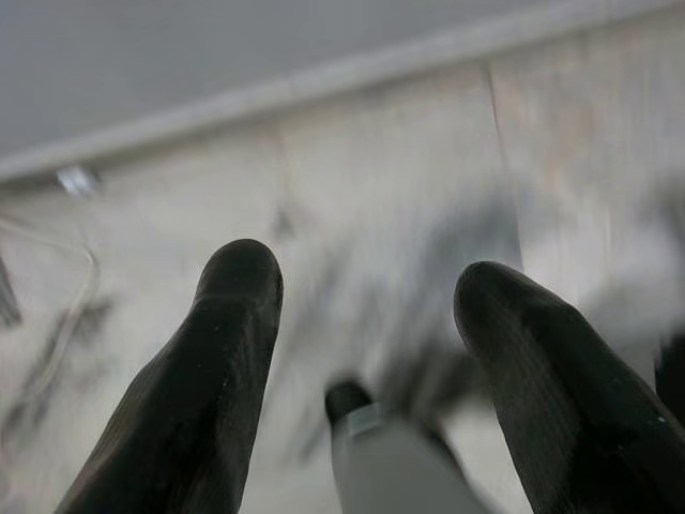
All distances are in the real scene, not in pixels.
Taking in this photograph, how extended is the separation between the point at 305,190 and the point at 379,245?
0.143m

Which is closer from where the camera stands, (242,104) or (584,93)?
(242,104)

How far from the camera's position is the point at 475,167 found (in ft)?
2.268

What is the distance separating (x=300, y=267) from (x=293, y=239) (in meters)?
0.044

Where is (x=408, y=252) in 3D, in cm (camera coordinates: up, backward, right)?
(0.7, -67.0, 9.6)

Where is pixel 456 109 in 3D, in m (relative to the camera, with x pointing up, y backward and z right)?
(0.238, -0.702, 0.180)

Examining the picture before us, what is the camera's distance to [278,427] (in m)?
0.631

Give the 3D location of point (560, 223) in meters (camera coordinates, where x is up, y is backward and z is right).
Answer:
(0.053, -0.688, 0.341)

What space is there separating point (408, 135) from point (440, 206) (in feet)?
0.408

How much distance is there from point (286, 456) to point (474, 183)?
502 millimetres

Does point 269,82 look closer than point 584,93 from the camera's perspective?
Yes

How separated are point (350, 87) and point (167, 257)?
37.0 cm

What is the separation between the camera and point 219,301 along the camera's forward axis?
7.3 centimetres

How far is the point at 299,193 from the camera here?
674 mm

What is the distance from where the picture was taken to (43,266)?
2.128ft

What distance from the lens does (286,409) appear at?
24.98 inches

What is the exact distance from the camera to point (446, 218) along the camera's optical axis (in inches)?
26.71

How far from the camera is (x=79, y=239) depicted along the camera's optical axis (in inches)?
25.77

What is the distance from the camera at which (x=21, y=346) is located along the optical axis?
634mm

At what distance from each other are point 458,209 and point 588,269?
0.226 metres
